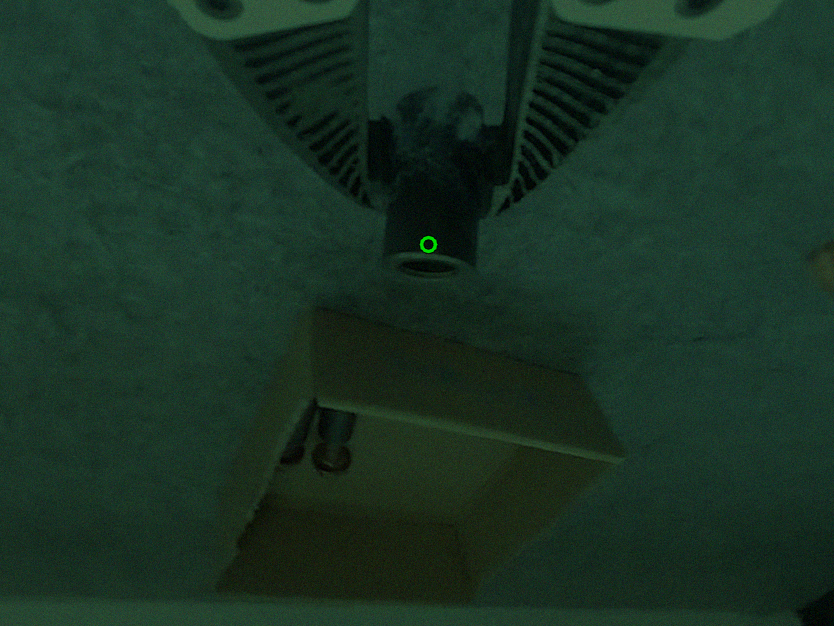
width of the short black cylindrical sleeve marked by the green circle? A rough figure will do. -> 17 mm
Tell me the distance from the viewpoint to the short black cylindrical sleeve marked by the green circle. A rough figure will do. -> 106 mm
